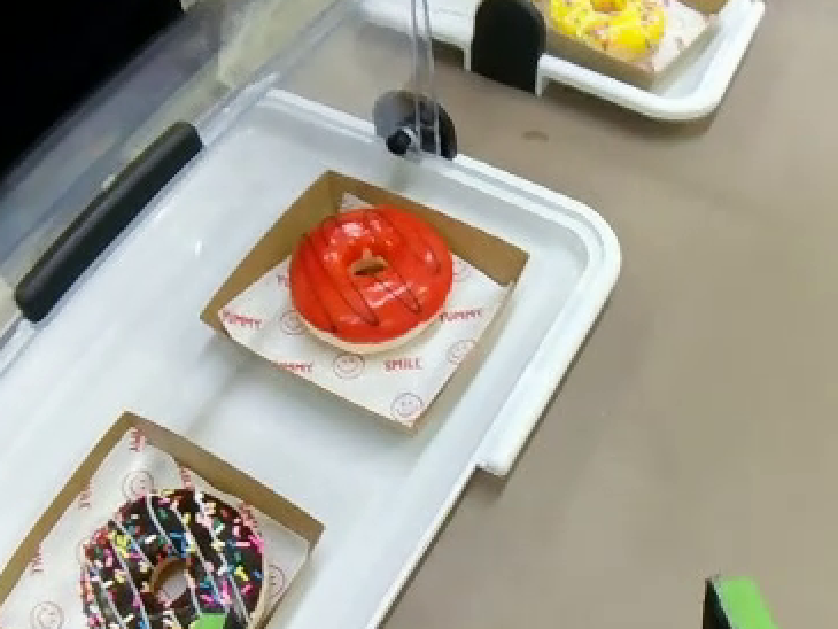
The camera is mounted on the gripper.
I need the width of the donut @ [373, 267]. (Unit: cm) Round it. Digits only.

9

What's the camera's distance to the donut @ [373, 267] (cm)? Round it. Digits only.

46

